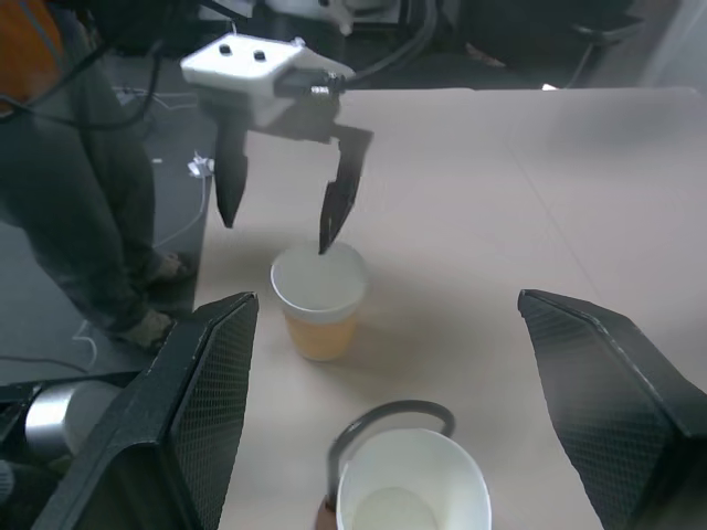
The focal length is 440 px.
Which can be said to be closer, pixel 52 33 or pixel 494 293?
pixel 494 293

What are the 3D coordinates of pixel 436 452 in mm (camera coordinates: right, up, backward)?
(50, -105, -243)

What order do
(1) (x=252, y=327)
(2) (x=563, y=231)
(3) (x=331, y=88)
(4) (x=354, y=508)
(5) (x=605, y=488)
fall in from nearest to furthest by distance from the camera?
(5) (x=605, y=488) → (1) (x=252, y=327) → (3) (x=331, y=88) → (4) (x=354, y=508) → (2) (x=563, y=231)

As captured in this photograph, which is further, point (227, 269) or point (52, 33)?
point (52, 33)

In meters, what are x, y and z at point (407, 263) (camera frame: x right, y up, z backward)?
(0.061, 0.001, -0.446)

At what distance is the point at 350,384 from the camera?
14.06 inches

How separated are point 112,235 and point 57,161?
8.44 inches

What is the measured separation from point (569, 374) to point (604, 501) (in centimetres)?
2.1

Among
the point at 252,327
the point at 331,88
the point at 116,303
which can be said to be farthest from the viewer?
the point at 116,303

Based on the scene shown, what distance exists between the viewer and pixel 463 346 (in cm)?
38.3

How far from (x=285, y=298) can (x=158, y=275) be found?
1.08 m

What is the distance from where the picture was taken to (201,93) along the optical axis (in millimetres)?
200

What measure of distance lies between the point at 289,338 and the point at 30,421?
24.1 cm

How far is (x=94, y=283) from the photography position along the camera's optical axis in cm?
92.1

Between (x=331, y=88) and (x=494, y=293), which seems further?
(x=494, y=293)

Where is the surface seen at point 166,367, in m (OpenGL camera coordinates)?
(-0.028, -0.016, -0.068)

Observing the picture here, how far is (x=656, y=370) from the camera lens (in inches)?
2.60

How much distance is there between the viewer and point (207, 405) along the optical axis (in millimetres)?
69

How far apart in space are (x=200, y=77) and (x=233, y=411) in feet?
0.53

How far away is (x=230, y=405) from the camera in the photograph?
3.19 inches

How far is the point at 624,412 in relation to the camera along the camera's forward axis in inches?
2.63

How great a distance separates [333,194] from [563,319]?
20.9cm

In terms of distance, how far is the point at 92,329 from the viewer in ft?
3.93
